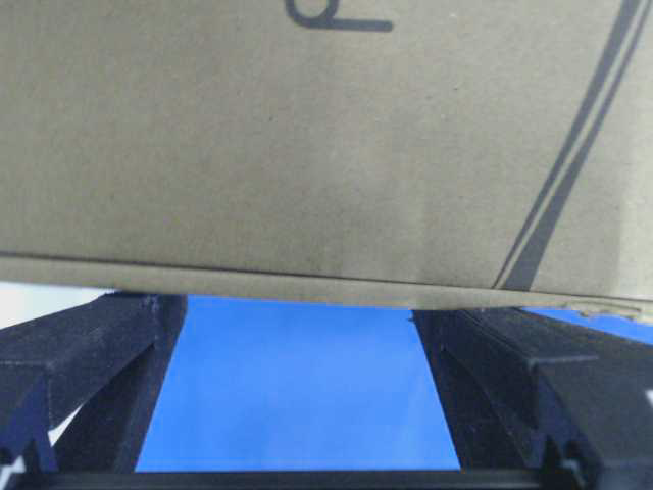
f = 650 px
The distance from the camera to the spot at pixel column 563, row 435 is 8.8 cm.
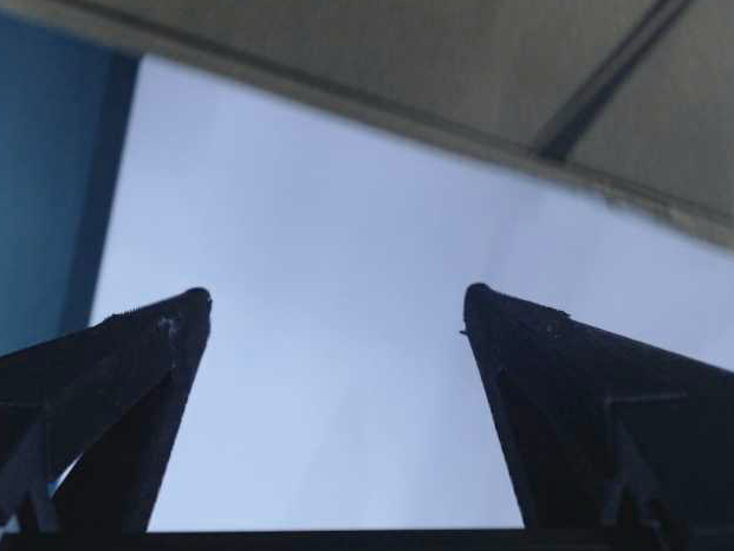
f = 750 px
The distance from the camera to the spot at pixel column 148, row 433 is 13.6 cm.
